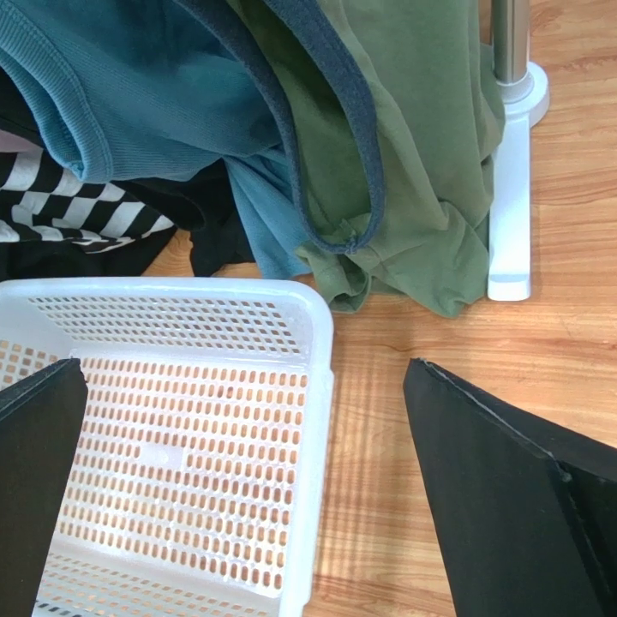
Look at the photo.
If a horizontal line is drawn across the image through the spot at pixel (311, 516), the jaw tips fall above it.
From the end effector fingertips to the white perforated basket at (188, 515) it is 0.37 meters.
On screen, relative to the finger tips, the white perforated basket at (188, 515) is lower.
